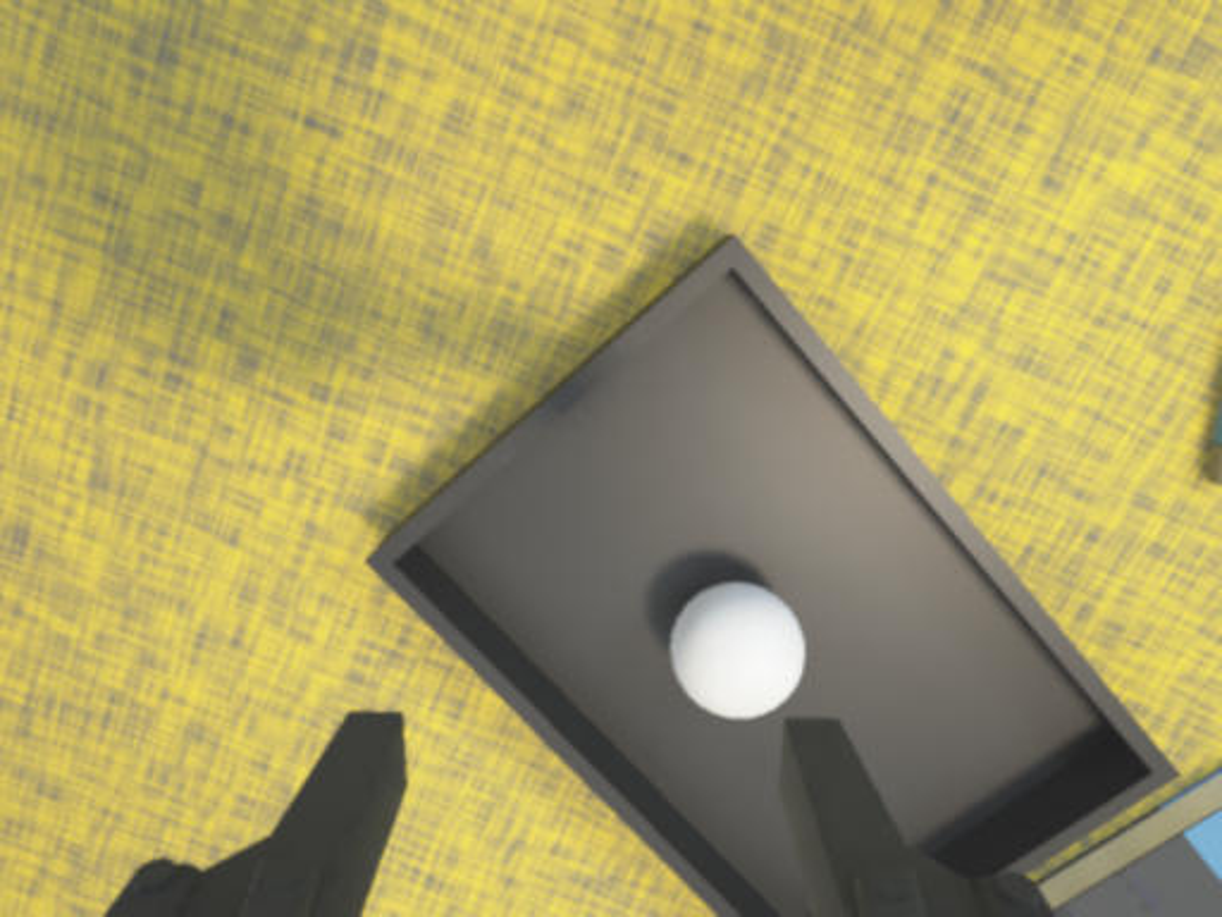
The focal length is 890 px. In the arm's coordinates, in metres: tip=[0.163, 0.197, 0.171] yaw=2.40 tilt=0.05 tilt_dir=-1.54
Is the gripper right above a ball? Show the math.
Ball: pixel (738, 650)
Where the gripper would land: (620, 482)
Gap right in the image ≈ 0.038 m
Gap up in the image ≈ -0.040 m
Image right, in the arm's axes = (cos(yaw), sin(yaw)) = (cos(2.40), sin(2.40)) = (-0.737, 0.675)
Image up, in the arm's axes = (-sin(yaw), cos(yaw)) = (-0.675, -0.737)
Move = gap right * image right + gap up * image up = 0.038 * (-0.737, 0.675) + (-0.040) * (-0.675, -0.737) = (-0.001, 0.055) m
Goal = tip + move = (0.163, 0.197) + (-0.001, 0.055) = (0.162, 0.252) m
Length of the move = sqrt((-0.001)^2 + 0.055^2) = 0.055 m
Lined up (within 0.02 m)? 0.055 >= 0.02, so no
